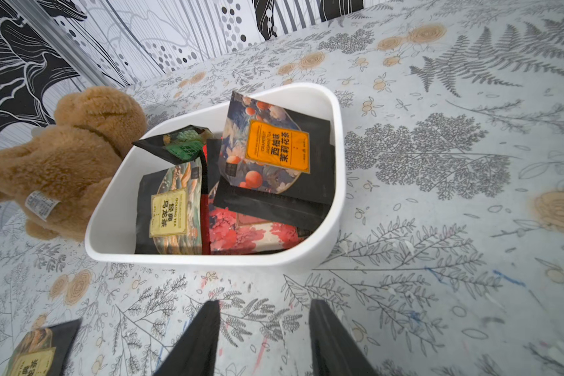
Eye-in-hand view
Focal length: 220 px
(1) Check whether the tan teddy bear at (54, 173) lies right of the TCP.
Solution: no
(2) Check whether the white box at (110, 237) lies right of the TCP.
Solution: no
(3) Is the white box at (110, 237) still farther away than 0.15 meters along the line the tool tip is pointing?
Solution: no
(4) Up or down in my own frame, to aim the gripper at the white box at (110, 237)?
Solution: Go down.
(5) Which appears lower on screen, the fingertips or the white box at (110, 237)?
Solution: The fingertips are lower in the picture.
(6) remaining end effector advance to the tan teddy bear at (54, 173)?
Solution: 16.0 centimeters ahead.
